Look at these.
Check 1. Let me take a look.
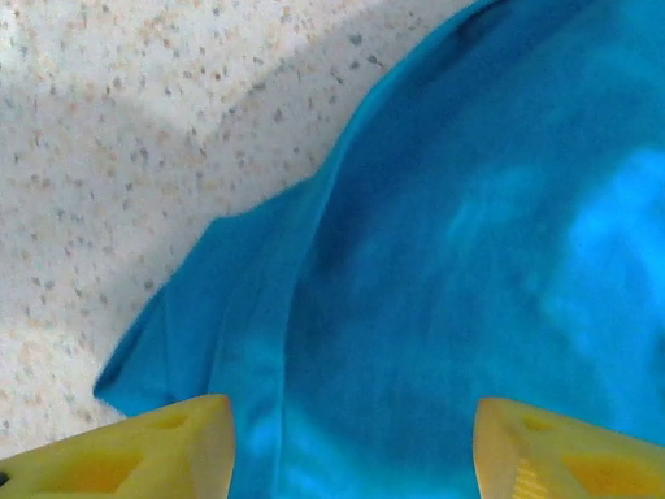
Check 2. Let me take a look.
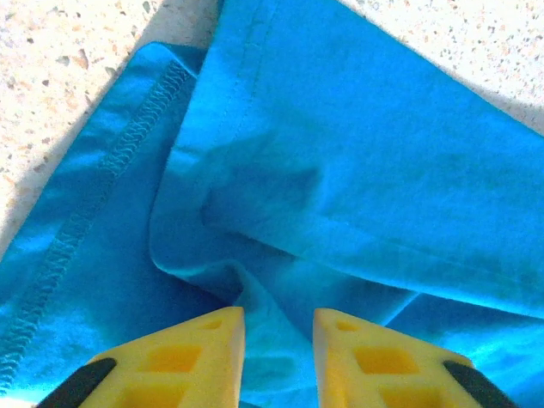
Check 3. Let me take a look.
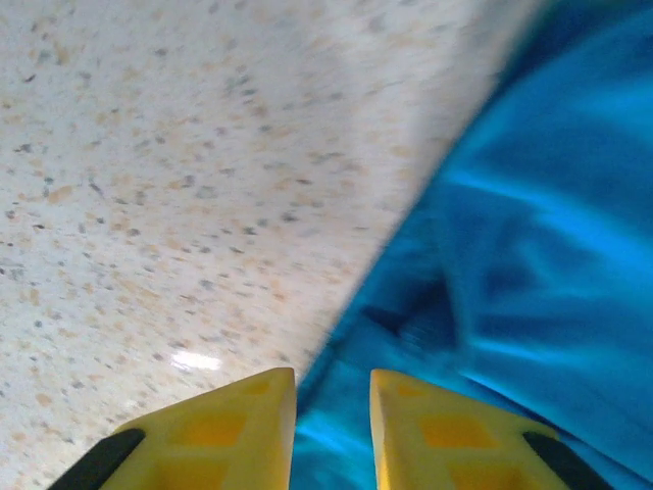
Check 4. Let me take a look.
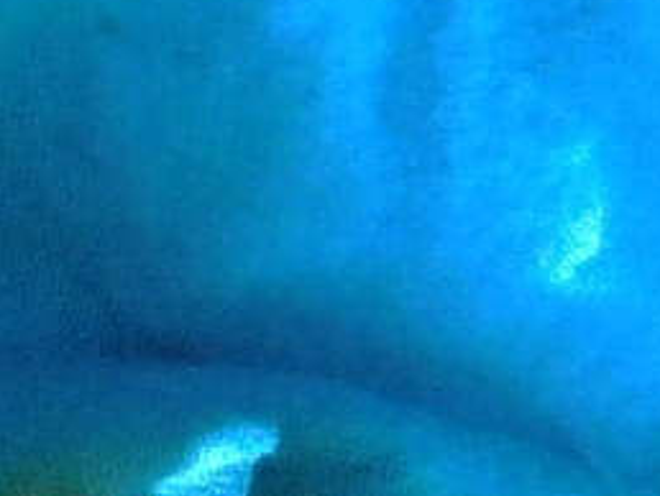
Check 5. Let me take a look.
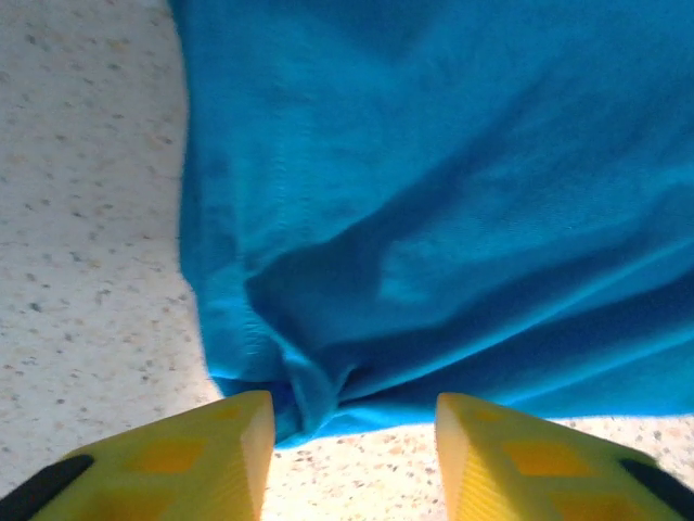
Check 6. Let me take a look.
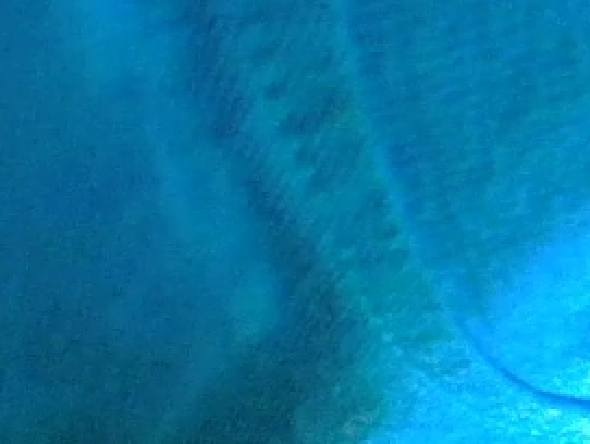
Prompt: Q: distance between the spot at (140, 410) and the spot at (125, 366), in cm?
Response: 0.5 cm.

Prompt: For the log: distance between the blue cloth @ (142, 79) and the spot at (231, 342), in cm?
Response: 2.7 cm.

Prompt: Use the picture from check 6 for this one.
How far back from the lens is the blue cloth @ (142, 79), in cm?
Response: 5.6 cm.

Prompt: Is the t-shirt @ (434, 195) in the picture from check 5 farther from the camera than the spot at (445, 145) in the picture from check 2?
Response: Nope.

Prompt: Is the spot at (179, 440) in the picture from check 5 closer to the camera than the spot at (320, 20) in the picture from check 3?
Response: Yep.

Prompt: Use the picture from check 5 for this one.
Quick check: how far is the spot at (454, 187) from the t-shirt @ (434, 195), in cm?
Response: 0.6 cm.

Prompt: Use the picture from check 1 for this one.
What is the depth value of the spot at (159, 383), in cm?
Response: 14.6 cm.

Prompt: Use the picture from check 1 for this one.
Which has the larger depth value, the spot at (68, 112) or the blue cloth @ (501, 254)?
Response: The spot at (68, 112).

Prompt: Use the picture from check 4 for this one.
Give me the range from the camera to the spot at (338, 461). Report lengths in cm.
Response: 9.9 cm.

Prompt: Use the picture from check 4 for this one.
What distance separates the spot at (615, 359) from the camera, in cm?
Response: 13.0 cm.

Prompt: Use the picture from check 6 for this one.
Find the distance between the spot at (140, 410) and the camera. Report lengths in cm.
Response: 7.3 cm.

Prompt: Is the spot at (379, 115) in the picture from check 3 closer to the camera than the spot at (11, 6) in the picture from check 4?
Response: Nope.

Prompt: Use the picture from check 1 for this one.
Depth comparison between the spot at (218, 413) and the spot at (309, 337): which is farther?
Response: The spot at (309, 337).

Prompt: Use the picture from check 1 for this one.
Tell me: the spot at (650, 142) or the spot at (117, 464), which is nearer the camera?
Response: The spot at (117, 464).

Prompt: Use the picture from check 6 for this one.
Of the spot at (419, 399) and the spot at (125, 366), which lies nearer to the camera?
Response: The spot at (125, 366).

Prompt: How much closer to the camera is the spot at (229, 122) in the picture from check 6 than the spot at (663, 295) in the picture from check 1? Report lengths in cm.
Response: 6.6 cm.

